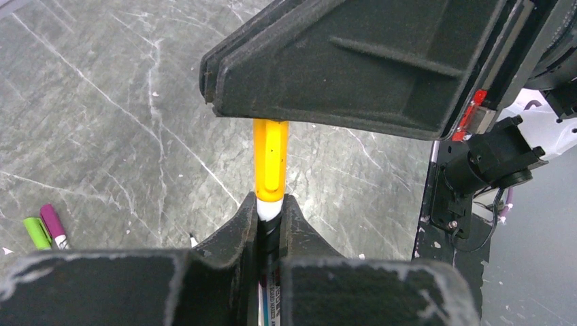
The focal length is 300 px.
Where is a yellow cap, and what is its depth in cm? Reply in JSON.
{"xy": [270, 160], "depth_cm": 9.7}
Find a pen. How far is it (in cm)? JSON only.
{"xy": [270, 210], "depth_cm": 11.0}
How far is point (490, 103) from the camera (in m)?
0.104
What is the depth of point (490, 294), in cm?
42.7
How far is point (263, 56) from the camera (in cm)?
7.3
